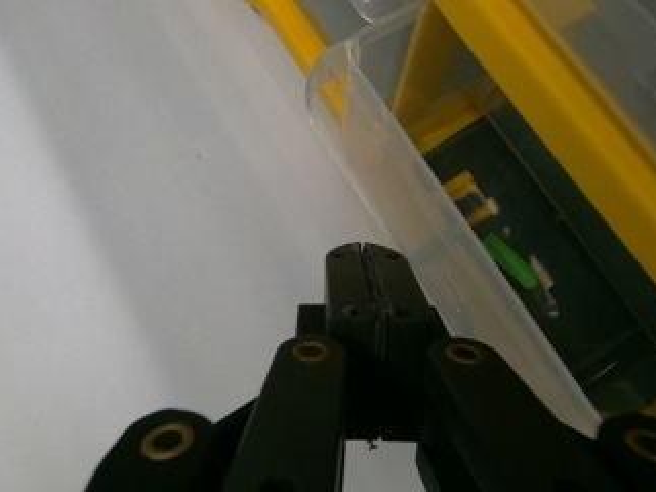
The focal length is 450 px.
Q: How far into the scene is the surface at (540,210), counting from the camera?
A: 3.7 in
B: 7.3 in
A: B
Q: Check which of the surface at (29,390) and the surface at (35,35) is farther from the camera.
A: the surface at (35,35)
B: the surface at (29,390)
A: A
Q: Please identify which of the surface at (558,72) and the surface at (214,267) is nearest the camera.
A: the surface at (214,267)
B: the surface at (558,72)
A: B
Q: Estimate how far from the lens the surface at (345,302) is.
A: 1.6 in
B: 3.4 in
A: B
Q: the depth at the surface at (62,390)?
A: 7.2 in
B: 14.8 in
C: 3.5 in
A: A
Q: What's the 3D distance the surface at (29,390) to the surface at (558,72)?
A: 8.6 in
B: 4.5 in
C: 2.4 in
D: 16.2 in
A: A
